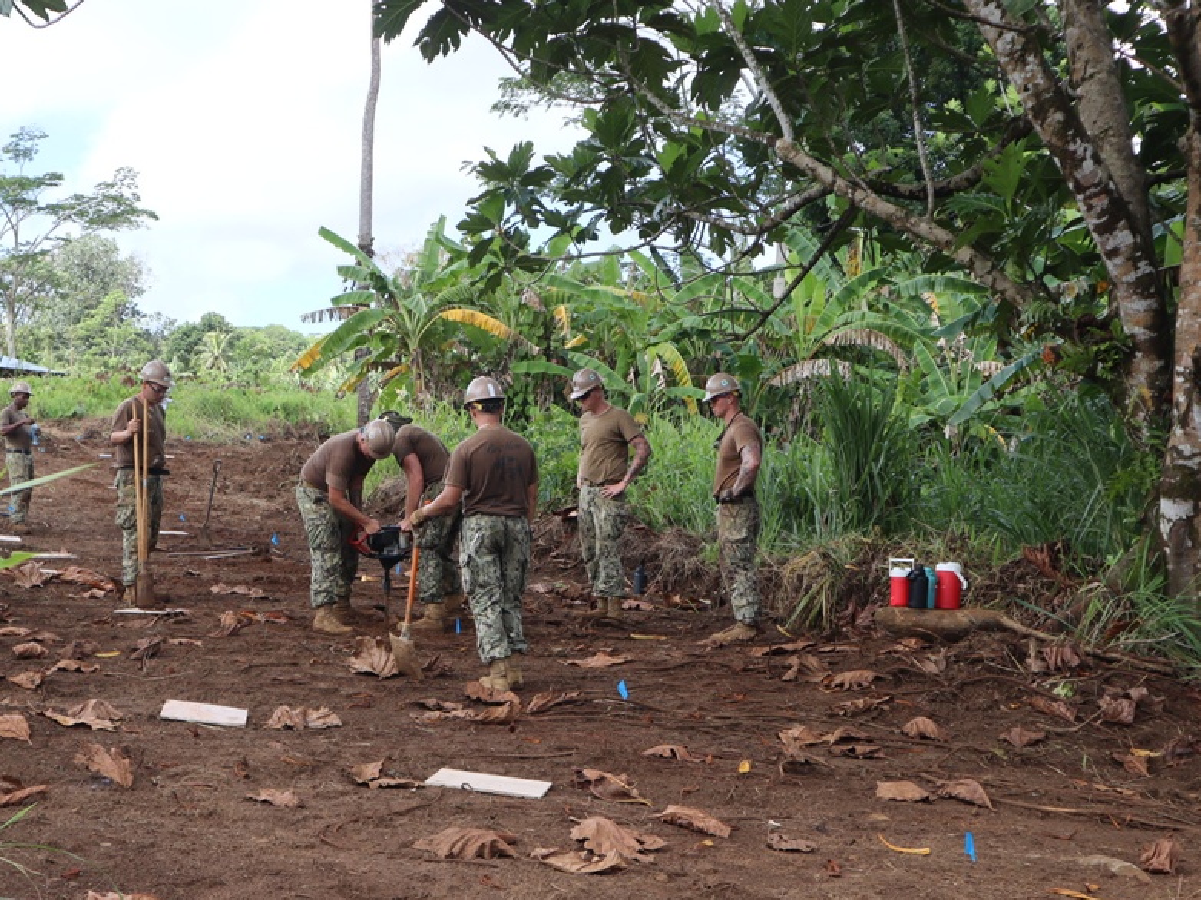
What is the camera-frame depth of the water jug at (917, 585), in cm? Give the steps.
Edge pixels: (918, 562), (918, 608)
True size across the view ≈ 30.3 cm
Size in pixels = 608 - 562 = 46 px
Focal length ≈ 1340 px
Depth = focal length * true size / size in pixels = 1340 * 30.3 / 46 = 882.7 cm
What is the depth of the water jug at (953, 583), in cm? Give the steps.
Edge pixels: (951, 561), (951, 609)
True size across the view ≈ 30.6 cm
Size in pixels = 609 - 561 = 48 px
Depth = focal length * true size / size in pixels = 1340 * 30.6 / 48 = 854.2 cm
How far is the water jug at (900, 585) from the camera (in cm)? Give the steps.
Edge pixels: (901, 557), (901, 607)
True size across the view ≈ 33.0 cm
Size in pixels = 607 - 557 = 50 px
Depth = focal length * true size / size in pixels = 1340 * 33.0 / 50 = 884.4 cm
